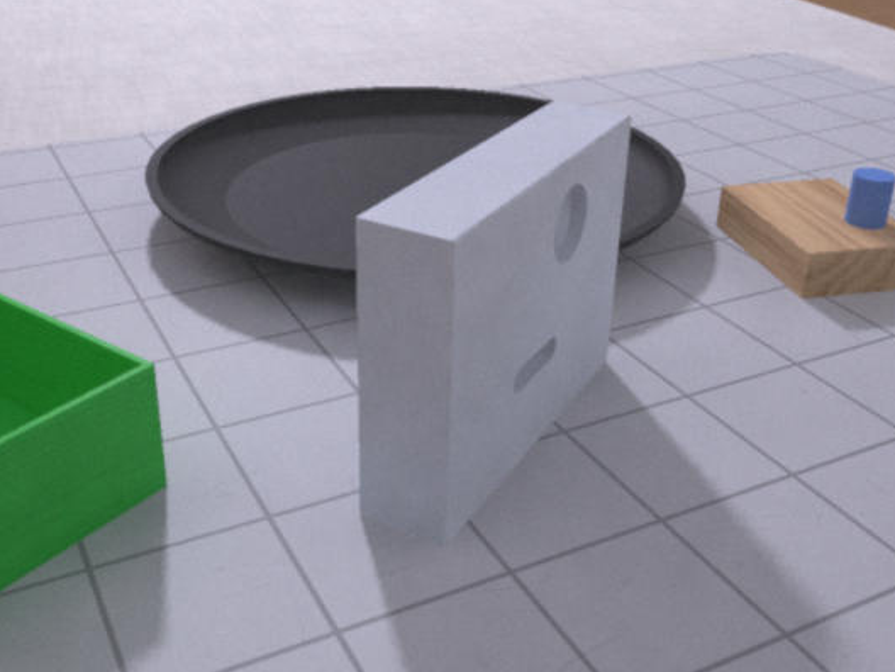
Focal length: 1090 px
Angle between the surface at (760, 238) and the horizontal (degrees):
90 deg
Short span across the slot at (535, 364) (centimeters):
0.6 cm
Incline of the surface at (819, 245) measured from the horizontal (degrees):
2 deg
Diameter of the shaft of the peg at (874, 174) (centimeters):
1.3 cm
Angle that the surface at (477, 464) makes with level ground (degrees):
90 deg
